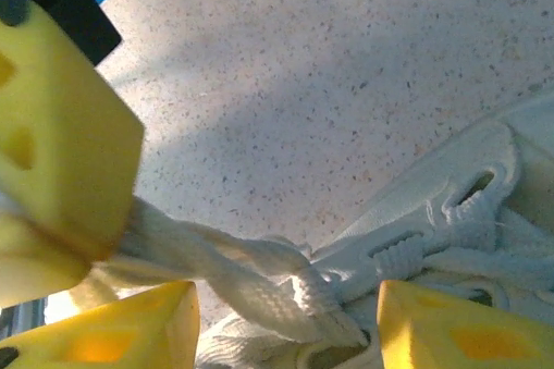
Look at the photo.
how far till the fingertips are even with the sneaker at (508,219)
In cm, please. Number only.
3.3
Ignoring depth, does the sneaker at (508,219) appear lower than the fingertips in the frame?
no
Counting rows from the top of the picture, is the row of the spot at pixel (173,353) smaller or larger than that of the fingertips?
larger
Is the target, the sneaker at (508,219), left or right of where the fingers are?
right
